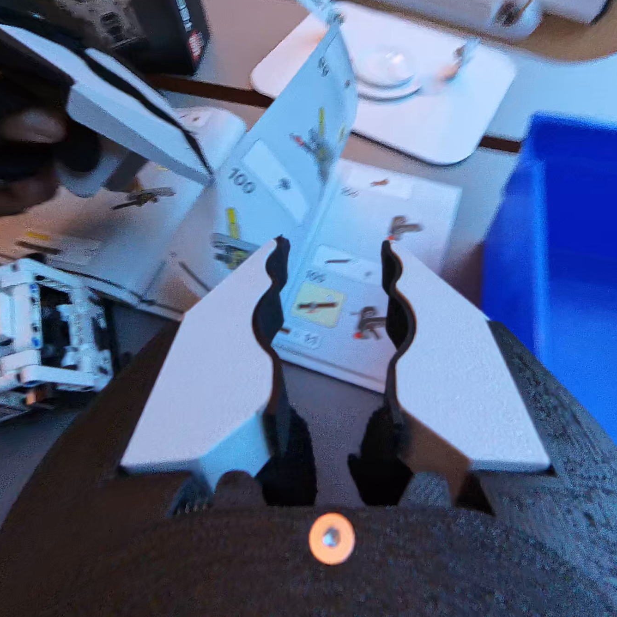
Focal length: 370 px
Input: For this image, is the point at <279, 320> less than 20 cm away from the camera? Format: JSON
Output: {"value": true}
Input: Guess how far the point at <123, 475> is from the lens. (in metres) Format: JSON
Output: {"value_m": 0.066}
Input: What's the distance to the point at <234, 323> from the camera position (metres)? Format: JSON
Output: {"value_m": 0.095}
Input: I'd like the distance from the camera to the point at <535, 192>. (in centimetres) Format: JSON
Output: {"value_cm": 16.9}
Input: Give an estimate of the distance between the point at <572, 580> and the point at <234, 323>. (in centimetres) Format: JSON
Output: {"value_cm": 7.6}
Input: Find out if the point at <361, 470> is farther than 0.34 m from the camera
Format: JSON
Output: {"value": false}
